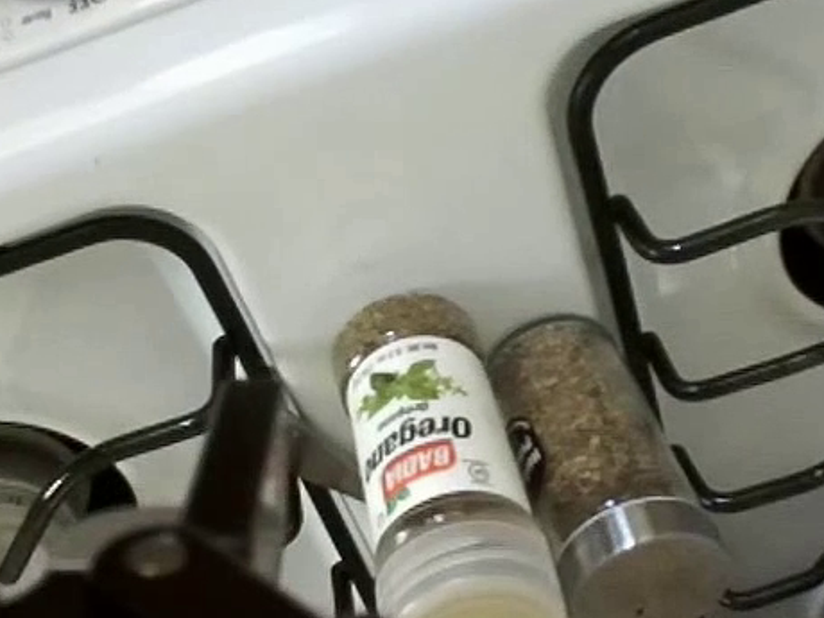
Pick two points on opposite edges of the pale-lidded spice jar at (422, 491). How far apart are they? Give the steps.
Actual size ≈ 3.9 cm
Edges: (368, 506), (516, 468)
Size in pixels = sqrt((516 - 368)^2 + (506 - 468)^2) = 153 px
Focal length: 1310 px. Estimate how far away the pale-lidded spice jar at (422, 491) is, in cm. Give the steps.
Distance from the camera = focal length * actual size / size in pixels = 1310 * 3.9 / 153 = 33.4 cm
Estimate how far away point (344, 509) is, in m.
0.457
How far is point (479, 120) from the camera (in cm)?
35.5
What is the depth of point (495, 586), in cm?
30.7
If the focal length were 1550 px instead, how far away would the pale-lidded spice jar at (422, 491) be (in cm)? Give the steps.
Distance from the camera = focal length * actual size / size in pixels = 1550 * 3.9 / 153 = 39.5 cm
